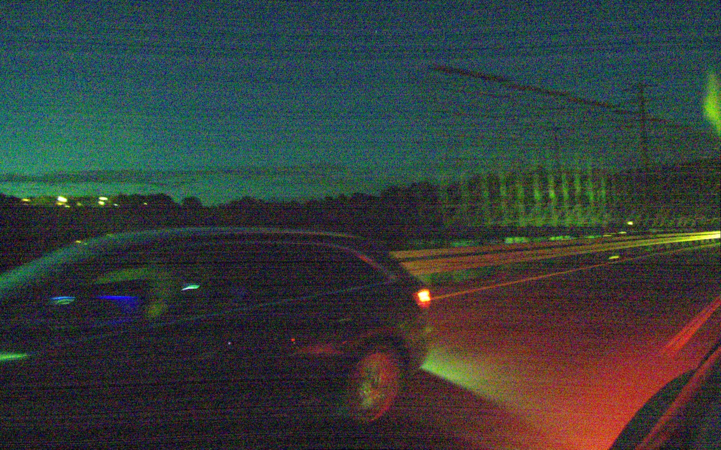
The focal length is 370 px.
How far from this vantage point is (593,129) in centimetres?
5007

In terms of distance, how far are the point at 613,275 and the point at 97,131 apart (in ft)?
40.2

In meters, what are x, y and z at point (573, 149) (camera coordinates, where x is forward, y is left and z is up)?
(42.69, -24.95, 7.81)

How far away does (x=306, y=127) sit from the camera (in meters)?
2.79

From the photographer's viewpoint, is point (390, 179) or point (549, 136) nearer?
point (390, 179)

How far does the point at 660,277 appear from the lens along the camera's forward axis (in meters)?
10.3

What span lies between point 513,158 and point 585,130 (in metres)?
16.7

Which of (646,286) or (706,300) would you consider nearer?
(706,300)

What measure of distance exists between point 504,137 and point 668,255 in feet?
71.0

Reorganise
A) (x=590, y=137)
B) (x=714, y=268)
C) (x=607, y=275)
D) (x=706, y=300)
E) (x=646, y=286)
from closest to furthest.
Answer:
(x=706, y=300) → (x=646, y=286) → (x=607, y=275) → (x=714, y=268) → (x=590, y=137)

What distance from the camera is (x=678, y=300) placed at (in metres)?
7.15

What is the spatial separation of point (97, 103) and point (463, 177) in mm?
31758

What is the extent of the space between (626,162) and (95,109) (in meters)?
57.3

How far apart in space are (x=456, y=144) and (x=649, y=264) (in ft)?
85.2

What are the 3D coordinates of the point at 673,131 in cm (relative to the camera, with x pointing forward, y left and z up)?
(5428, -4620, 1246)

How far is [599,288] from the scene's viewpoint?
849cm

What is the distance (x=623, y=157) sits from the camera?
4985 cm

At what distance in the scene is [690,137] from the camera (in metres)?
57.6

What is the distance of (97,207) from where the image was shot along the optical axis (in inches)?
186

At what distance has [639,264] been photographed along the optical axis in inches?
531

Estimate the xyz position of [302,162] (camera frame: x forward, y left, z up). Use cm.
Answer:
(260, 37, 39)

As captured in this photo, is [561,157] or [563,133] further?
[561,157]

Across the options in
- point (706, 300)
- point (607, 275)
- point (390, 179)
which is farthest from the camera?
point (390, 179)
